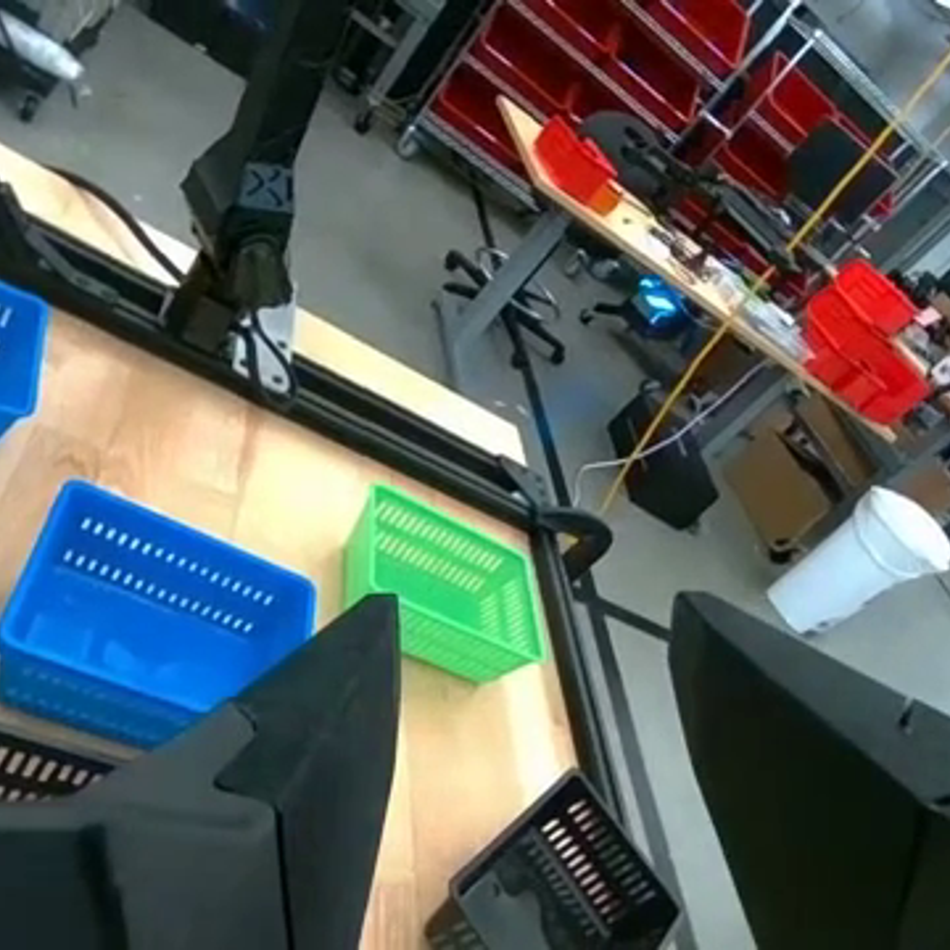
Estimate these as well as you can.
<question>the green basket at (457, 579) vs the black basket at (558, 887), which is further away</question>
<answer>The green basket is deeper.</answer>
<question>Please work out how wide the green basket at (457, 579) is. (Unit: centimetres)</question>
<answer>About 15.4 centimetres.</answer>
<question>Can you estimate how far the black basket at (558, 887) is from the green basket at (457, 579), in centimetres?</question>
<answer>It comes to 23.4 centimetres.</answer>
